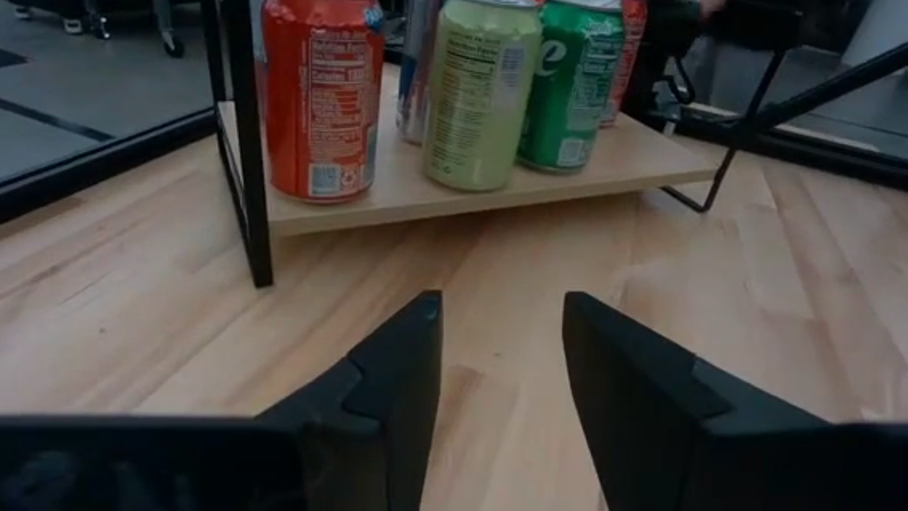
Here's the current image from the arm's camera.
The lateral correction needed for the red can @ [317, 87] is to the left.
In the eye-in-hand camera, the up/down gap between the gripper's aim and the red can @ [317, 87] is 1.3 inches up.
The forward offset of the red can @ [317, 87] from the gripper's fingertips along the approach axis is 7.1 inches.
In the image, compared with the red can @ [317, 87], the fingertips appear lower.
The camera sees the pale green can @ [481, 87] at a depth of 12.3 inches.
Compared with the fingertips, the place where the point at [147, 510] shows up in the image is lower.
